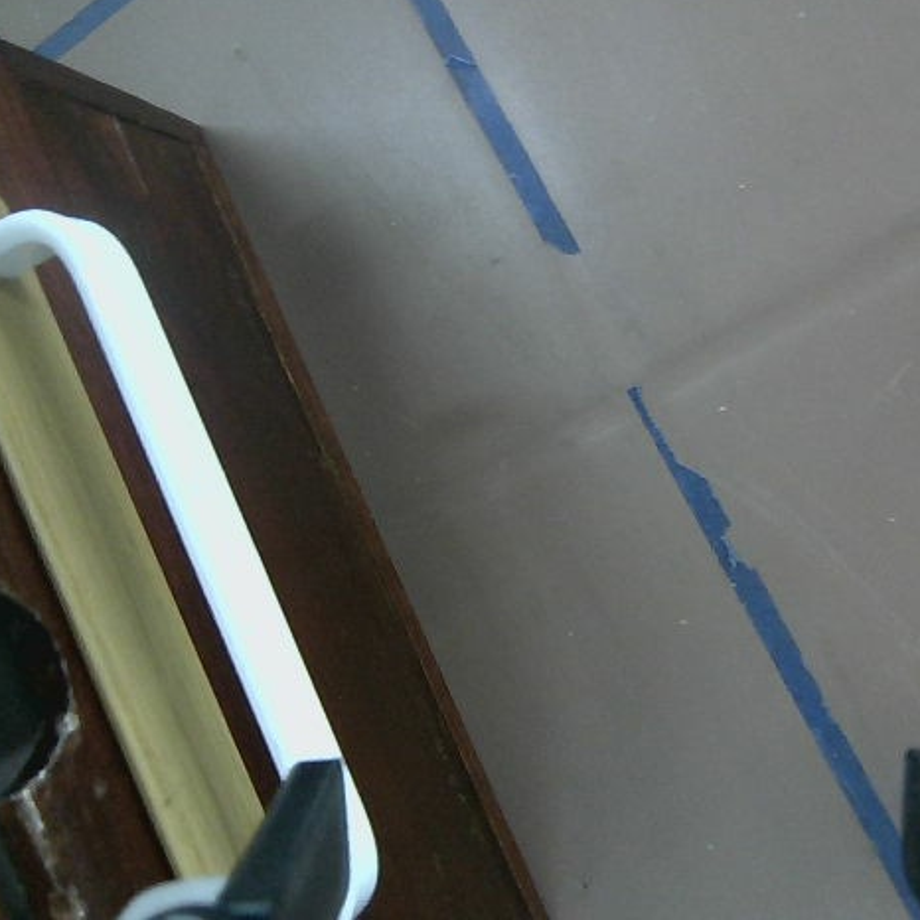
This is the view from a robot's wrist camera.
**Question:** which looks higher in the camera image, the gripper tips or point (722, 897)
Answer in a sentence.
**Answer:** The gripper tips are higher in the camera image.

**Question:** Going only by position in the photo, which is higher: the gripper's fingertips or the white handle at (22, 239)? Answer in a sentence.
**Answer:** In the photo, the white handle at (22, 239) appears higher than the gripper's fingertips.

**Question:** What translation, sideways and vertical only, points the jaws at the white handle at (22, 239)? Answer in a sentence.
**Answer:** Slide 0.124 metres to the left and 0.097 metres up.

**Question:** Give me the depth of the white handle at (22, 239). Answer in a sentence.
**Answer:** The white handle at (22, 239) sits about 0.195 metres away.

